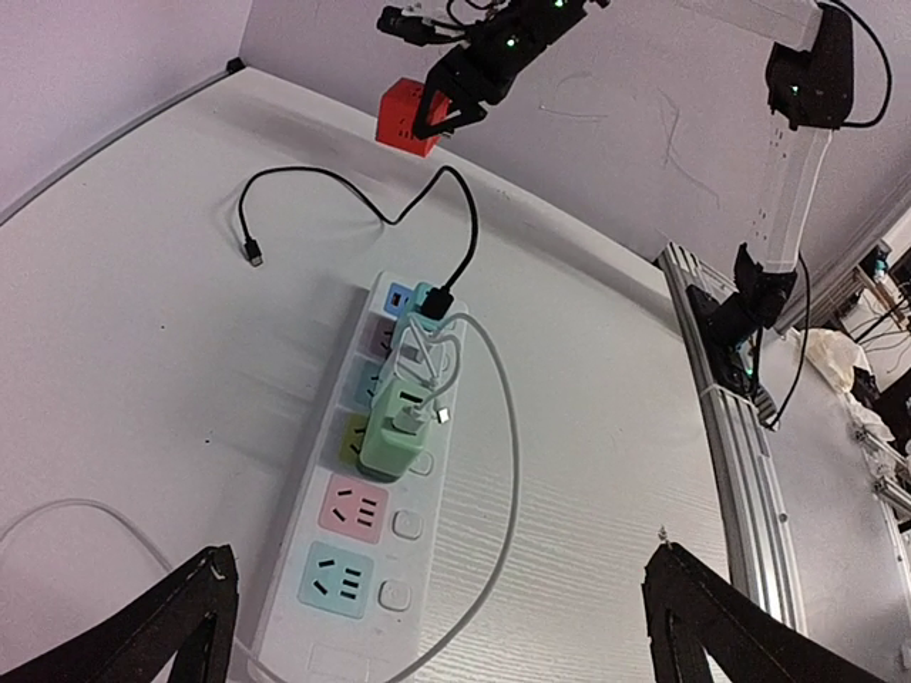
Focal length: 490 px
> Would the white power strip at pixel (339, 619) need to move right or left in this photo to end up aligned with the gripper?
right
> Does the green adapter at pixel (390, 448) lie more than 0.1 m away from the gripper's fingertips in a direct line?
yes
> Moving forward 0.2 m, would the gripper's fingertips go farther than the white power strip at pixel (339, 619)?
yes
